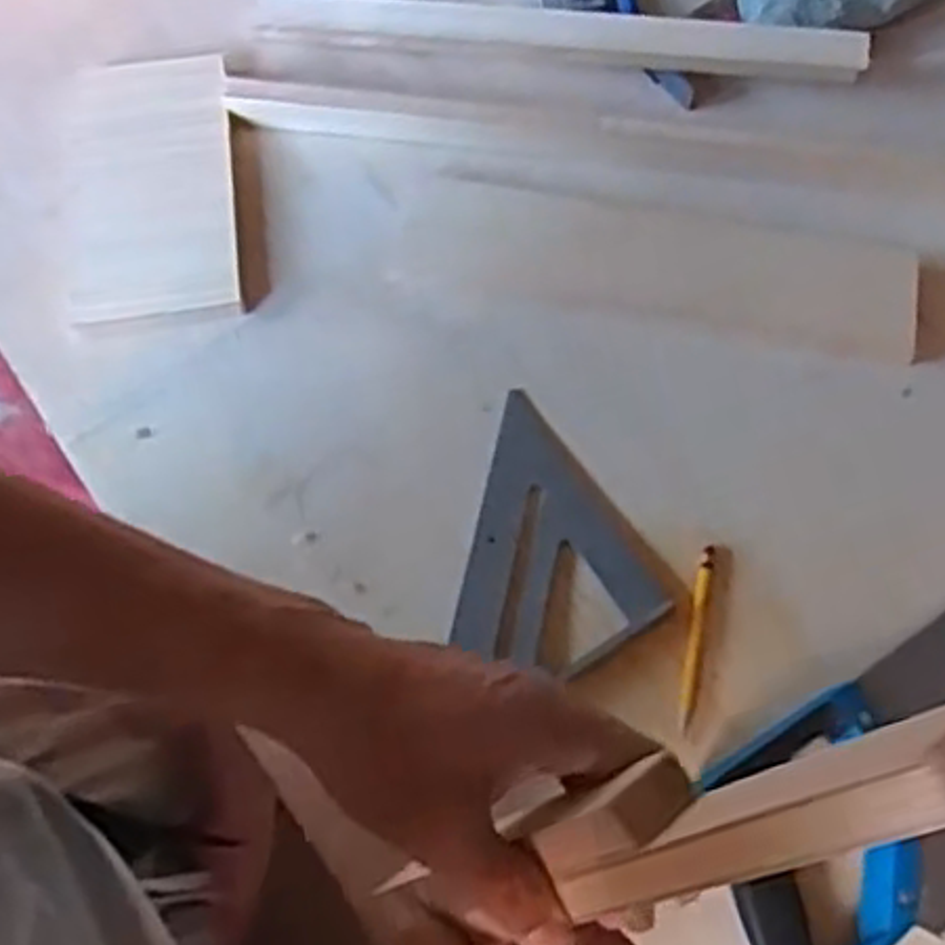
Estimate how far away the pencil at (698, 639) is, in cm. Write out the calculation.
Edges: (710, 544), (683, 732)
True size parallel to the image plane ≈ 11.6 cm
Apparent size = √((710 − 683)² + (732 − 544)²) = 190 px
Focal length ≈ 1220 px
Distance from the camera = focal length × true size ÷ apparent size = 1220 × 11.6 ÷ 190 = 74.5 cm
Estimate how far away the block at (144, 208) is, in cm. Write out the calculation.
Edges: (154, 60), (154, 321)
True size parallel to the image plane ≈ 18.3 cm
Apparent size = 321 − 60 = 261 px
Distance from the camera = focal length × true size ÷ apparent size = 1220 × 18.3 ÷ 261 = 85.5 cm
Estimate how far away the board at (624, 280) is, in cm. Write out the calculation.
Edges: (400, 235), (921, 306)
True size parallel to the image plane ≈ 36.7 cm
Apparent size = √((921 − 400)² + (306 − 235)²) = 526 px
Distance from the camera = focal length × true size ÷ apparent size = 1220 × 36.7 ÷ 526 = 85.1 cm
